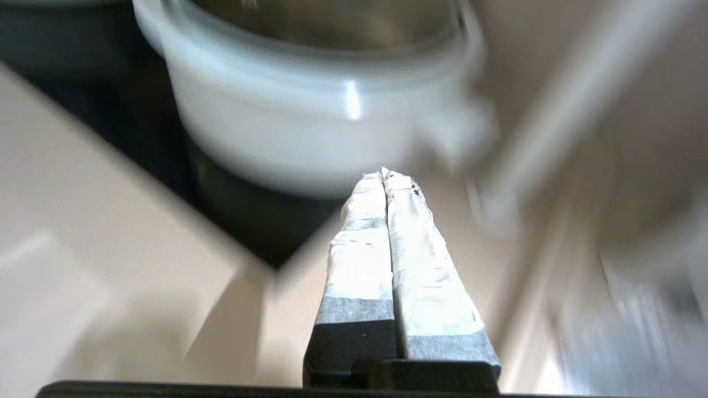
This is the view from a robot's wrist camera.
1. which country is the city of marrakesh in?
marrakesh is in morocco.
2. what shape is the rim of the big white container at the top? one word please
round
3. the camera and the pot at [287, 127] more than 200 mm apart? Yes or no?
Yes.
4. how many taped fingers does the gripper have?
it has two fingers.
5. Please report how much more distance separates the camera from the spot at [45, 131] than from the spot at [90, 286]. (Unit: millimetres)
Around 85 mm.
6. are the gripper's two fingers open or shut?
shut, pressed together
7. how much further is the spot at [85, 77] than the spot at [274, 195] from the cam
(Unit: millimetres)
Around 58 mm.
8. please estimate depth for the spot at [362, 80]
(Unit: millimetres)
Around 275 mm.
